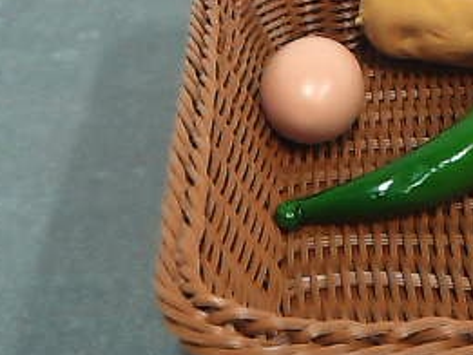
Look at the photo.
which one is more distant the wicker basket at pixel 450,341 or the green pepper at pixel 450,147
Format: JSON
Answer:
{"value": "green pepper"}
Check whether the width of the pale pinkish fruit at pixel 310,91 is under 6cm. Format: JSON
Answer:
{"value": true}
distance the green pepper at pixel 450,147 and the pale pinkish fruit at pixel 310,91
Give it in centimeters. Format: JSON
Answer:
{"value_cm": 5.9}
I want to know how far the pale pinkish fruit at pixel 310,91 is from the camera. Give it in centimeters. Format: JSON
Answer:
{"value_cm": 33.0}
